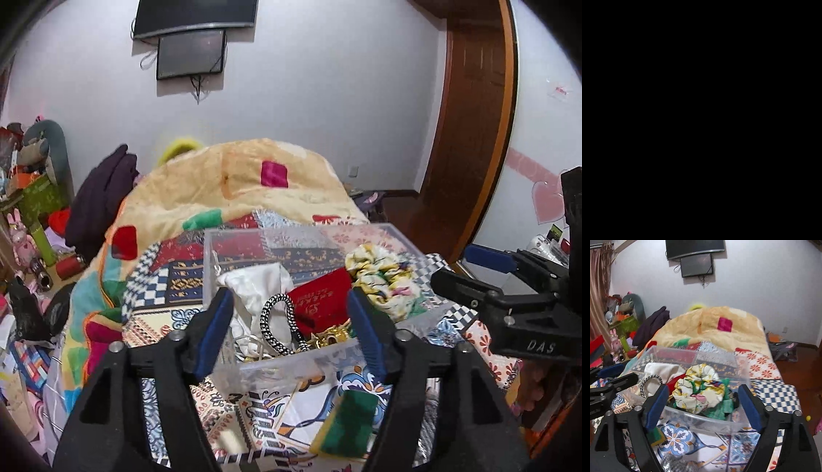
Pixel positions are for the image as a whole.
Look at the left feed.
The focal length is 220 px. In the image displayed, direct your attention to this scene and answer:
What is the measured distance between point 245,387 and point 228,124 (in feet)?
4.666

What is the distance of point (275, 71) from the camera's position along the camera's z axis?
1.133 meters

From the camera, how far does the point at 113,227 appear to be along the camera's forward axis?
1.514 ft

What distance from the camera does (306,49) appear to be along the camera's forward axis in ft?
3.561

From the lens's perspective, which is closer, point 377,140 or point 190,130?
point 190,130

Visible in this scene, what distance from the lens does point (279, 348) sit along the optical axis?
15.9cm

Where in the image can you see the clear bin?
[291,363]

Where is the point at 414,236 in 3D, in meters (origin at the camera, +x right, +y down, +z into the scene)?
(0.937, 0.010, 1.530)

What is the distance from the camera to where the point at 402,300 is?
17.7cm

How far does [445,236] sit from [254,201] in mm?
1751

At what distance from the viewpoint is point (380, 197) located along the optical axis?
141.8 cm

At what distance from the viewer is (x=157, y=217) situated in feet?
1.632

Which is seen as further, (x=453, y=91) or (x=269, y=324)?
(x=453, y=91)

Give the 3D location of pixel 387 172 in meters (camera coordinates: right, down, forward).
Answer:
(0.890, -0.579, 1.885)

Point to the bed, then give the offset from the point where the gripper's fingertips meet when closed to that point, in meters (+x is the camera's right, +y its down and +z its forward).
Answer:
(254, 175), offset (-0.104, -0.208, 0.497)

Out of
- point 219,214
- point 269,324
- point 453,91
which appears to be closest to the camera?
point 269,324

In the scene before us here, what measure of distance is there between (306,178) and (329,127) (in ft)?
3.317

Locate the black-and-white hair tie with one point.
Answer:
[276,323]

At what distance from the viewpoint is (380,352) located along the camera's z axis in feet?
0.215

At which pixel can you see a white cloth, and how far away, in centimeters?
(254, 287), 19.7 centimeters

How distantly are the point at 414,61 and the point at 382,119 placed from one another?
711mm
